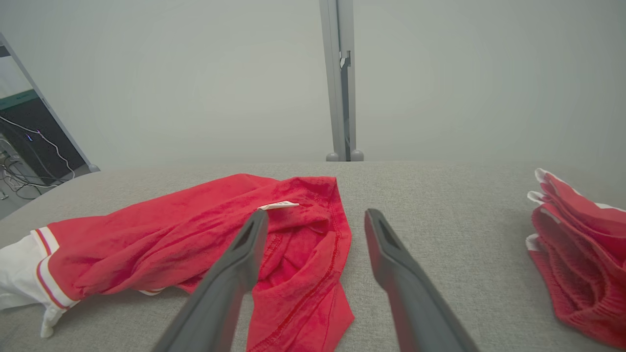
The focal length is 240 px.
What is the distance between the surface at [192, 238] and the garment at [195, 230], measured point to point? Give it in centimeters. About 0.7 cm apart.
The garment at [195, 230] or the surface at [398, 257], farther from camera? My answer is the garment at [195, 230].
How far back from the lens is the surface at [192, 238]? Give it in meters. Somewhere near 0.204 m.
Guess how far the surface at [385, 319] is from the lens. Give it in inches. It's about 7.5 in away.
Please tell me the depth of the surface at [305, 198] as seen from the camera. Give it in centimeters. It's 23.9 cm away.
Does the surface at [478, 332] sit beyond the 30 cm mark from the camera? No.
